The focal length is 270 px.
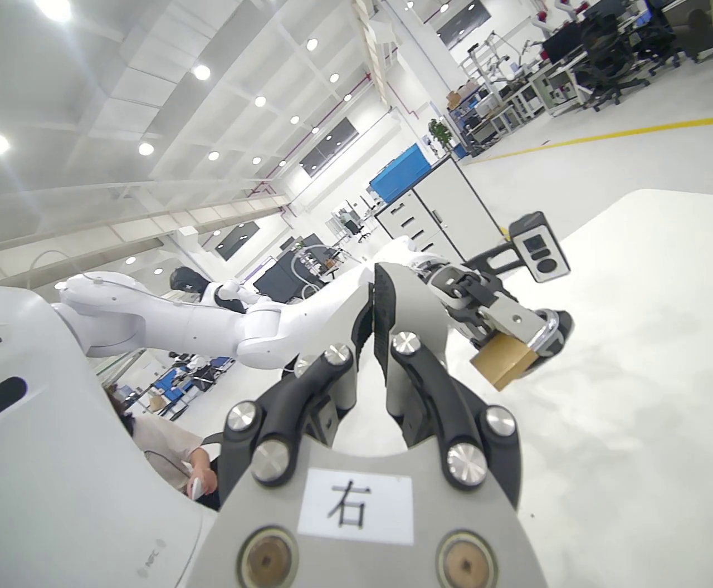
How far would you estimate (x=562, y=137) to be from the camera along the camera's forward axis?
368.7 cm

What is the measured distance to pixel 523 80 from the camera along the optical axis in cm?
526.7

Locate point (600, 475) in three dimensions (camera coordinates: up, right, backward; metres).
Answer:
(-0.183, 0.219, -0.228)

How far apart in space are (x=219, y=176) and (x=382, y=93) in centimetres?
430.1

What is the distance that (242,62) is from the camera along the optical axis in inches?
150.86

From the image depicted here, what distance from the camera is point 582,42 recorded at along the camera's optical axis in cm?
335.4

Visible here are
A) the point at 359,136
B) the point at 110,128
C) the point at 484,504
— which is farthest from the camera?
the point at 359,136

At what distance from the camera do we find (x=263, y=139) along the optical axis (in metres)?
5.904

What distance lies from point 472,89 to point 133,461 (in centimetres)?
746.2

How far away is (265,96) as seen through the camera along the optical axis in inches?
189.96

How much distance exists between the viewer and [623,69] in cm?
329.2

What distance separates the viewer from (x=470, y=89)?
5678 mm

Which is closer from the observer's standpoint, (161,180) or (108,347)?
(108,347)

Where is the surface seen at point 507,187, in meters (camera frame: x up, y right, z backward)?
(1.300, 2.011, -3.695)

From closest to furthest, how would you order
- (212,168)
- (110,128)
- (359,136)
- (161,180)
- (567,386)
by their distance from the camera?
(567,386)
(110,128)
(161,180)
(212,168)
(359,136)

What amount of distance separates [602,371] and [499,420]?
1.126 feet

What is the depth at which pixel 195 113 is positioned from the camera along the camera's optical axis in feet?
13.025

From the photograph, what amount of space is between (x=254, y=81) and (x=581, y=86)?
5.280 m

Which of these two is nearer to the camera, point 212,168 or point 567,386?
point 567,386

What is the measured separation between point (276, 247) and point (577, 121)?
628.2 centimetres

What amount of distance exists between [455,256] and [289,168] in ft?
19.414

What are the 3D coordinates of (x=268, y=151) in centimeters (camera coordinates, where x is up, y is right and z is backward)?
(310.5, -230.1, -628.7)

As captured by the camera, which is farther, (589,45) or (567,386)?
(589,45)
